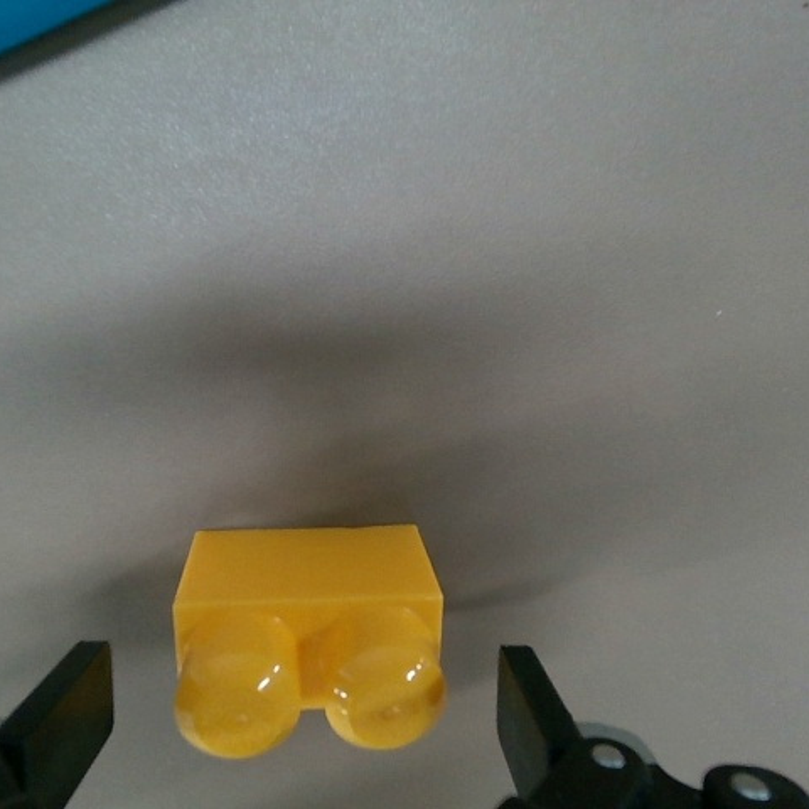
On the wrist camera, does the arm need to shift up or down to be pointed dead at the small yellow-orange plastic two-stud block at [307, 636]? Up
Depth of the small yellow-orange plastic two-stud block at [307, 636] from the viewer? 15.0 cm
